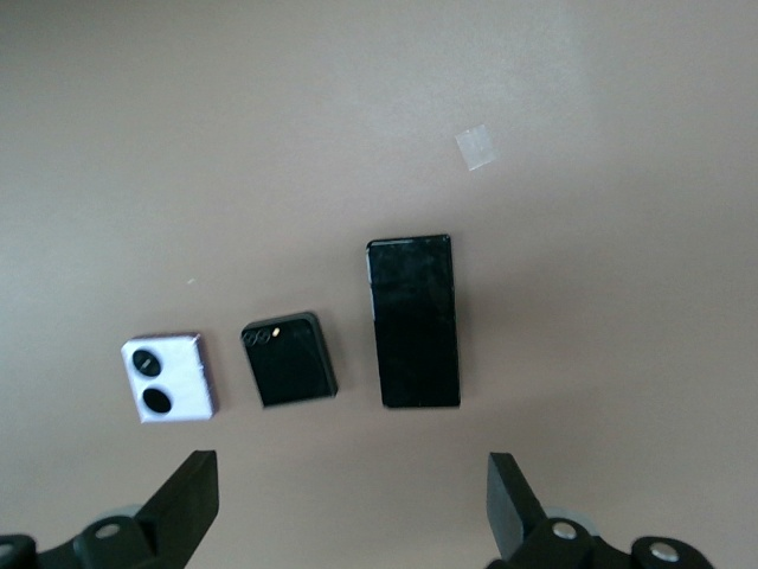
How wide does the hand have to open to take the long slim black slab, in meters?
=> Probably around 0.069 m.
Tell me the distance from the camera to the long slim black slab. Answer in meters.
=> Somewhere near 0.397 m.
